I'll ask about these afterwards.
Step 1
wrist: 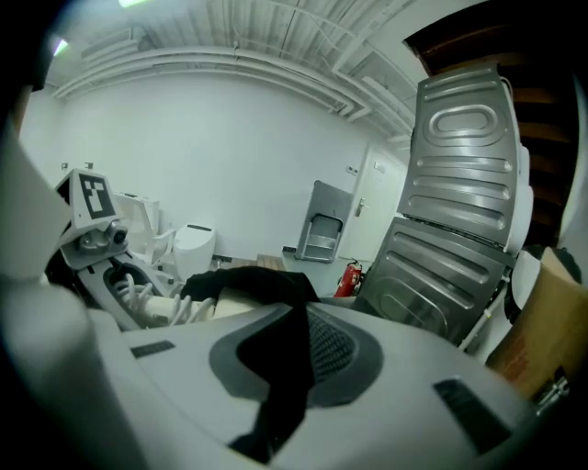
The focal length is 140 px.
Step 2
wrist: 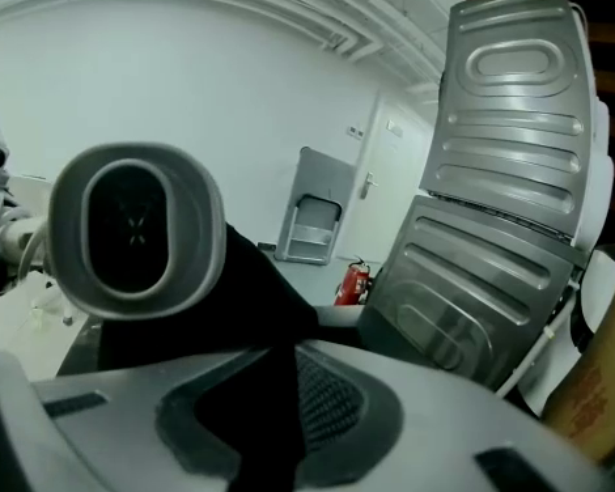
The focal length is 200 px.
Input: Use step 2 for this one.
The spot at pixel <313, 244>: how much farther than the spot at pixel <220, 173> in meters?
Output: 0.48 m, approximately.
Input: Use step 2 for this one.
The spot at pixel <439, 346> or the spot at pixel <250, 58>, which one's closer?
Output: That's the spot at pixel <439, 346>.
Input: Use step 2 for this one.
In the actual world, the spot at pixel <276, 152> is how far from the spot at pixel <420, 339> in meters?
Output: roughly 1.80 m
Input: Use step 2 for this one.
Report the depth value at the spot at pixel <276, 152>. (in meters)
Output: About 1.75 m.
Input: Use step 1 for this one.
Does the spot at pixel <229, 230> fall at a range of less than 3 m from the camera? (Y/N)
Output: Y
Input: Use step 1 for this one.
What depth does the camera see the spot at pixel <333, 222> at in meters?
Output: Maybe 1.98 m.
